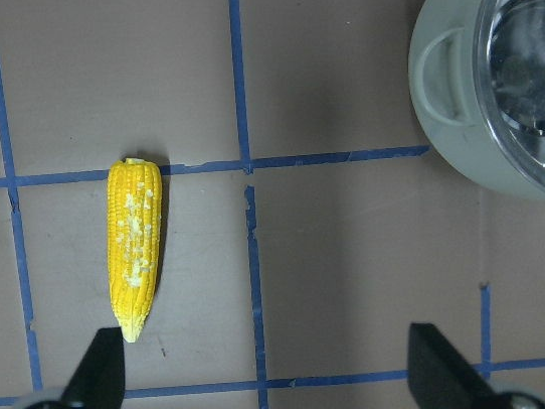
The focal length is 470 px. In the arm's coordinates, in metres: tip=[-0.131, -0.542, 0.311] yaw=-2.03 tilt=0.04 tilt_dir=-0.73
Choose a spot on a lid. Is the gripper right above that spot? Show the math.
Lid: at (510, 41)
Going straight down, the gripper lands at: (237, 202)
Gap right in the image: about 0.245 m
Gap up in the image: about 0.146 m
Image right, in the arm's axes = (cos(yaw), sin(yaw)) = (cos(-2.03), sin(-2.03)) = (-0.443, -0.896)
Image up, in the arm's axes = (-sin(yaw), cos(yaw)) = (0.896, -0.443)
Move = gap right * image right + gap up * image up = 0.245 * (-0.443, -0.896) + 0.146 * (0.896, -0.443) = (0.022, -0.284) m
New position = tip + move = (-0.131, -0.542) + (0.022, -0.284) = (-0.109, -0.826) m
Distance to move = sqrt(0.022^2 + (-0.284)^2) = 0.285 m
Lined up (within 0.02 m)? 0.285 >= 0.02, so no
